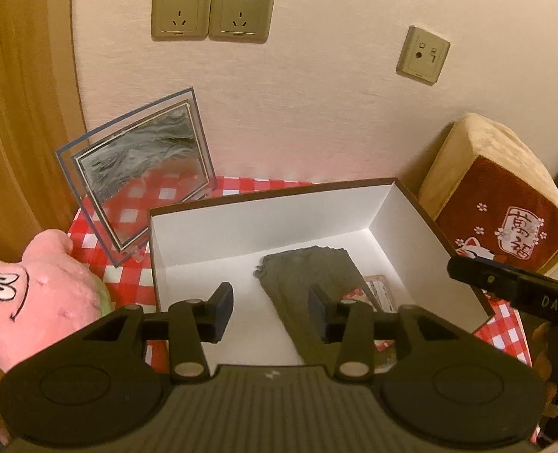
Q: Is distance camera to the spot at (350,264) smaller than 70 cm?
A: yes
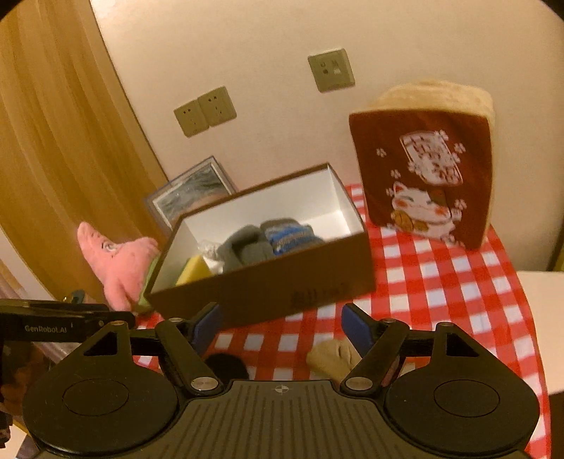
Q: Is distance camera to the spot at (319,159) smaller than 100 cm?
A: yes
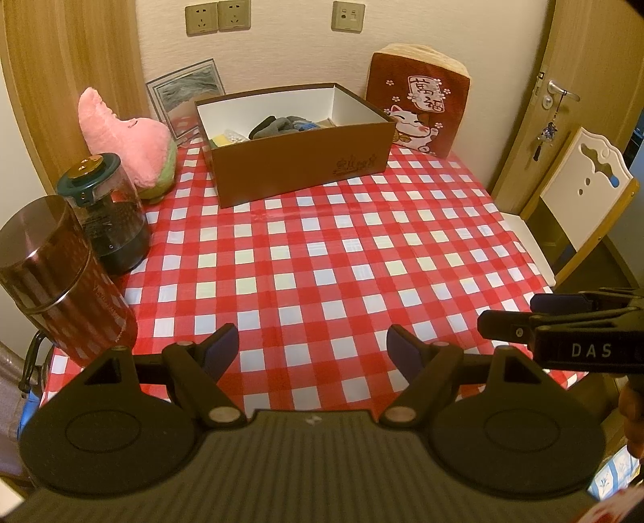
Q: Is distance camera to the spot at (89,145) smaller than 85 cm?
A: yes
